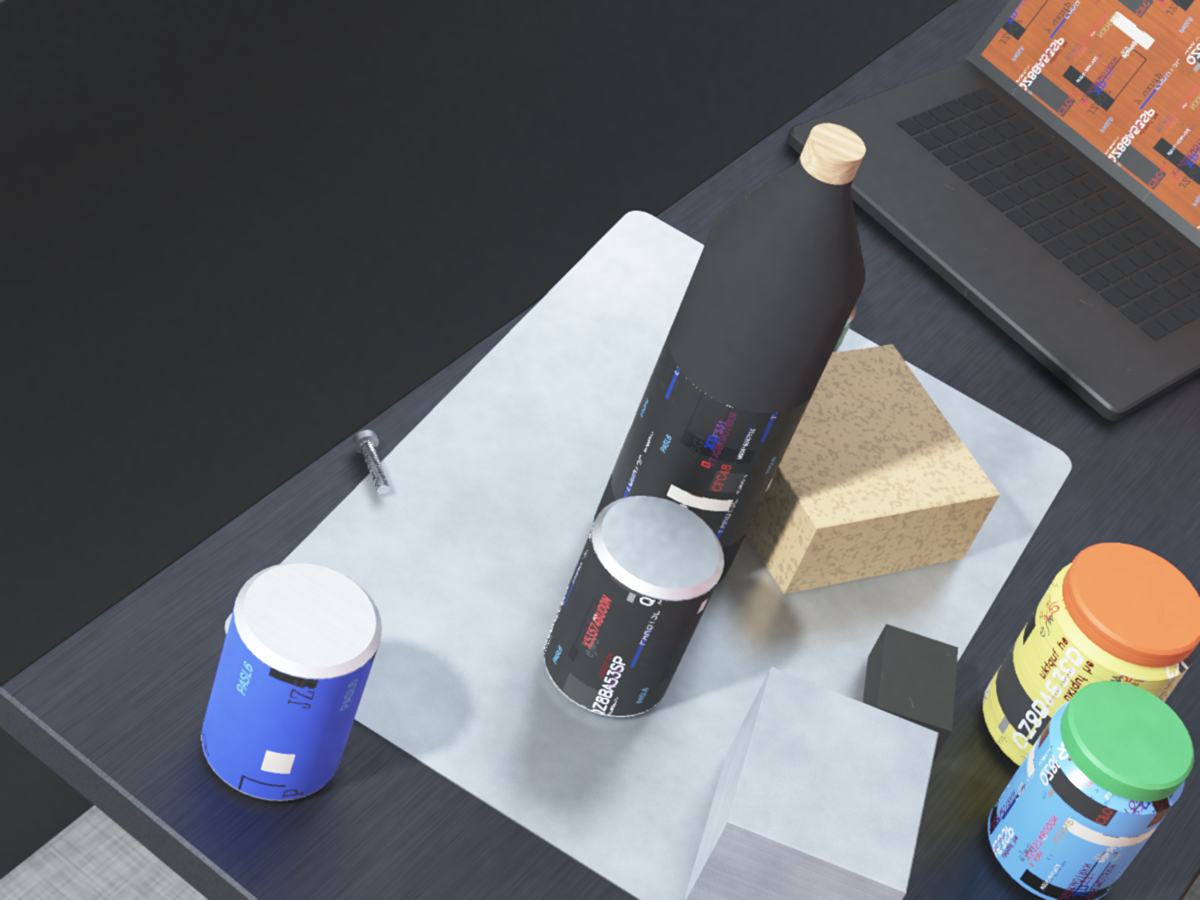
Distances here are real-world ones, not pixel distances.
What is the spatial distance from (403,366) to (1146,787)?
99.4cm

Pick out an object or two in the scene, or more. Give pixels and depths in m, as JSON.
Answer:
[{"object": "laptop", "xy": [1056, 186], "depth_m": 1.797}, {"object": "jar", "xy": [1091, 792], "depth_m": 1.256}]

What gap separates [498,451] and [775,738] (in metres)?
0.30

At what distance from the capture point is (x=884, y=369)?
1507 mm

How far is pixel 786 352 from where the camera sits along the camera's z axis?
1268 millimetres

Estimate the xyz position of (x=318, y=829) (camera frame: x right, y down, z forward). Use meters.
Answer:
(-0.145, 0.195, 1.219)

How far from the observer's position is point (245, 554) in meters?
1.33

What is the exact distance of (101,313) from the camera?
62.04 inches

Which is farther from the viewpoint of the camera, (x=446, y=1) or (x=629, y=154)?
(x=629, y=154)

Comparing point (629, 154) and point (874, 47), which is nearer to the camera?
point (629, 154)

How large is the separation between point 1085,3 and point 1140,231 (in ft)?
0.63

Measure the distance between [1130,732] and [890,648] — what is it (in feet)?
0.53

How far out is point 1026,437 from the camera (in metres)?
1.60

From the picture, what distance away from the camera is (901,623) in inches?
56.70

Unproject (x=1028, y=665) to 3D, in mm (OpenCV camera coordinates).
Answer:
(244, 123, 1352)

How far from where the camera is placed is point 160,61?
1446 mm

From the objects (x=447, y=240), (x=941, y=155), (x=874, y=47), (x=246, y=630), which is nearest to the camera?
(x=246, y=630)

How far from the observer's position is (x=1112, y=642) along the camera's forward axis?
130.1 centimetres
